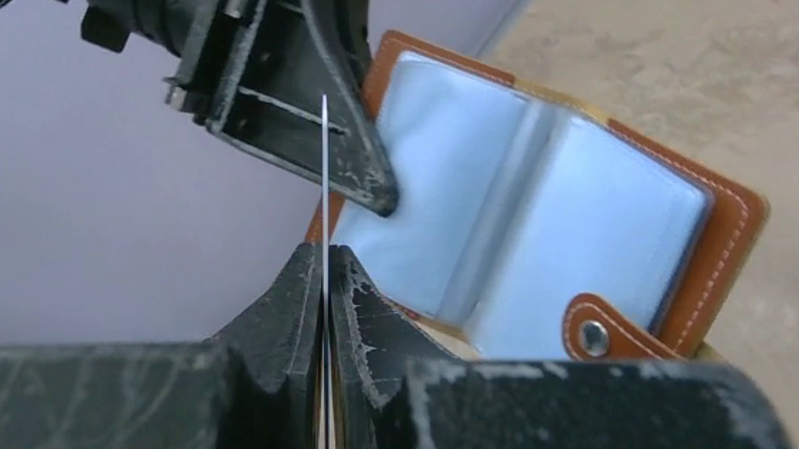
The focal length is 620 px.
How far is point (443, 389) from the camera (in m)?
0.032
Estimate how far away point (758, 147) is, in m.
0.416
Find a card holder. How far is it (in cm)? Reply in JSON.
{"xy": [589, 325], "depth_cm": 16.7}
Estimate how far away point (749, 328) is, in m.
0.349
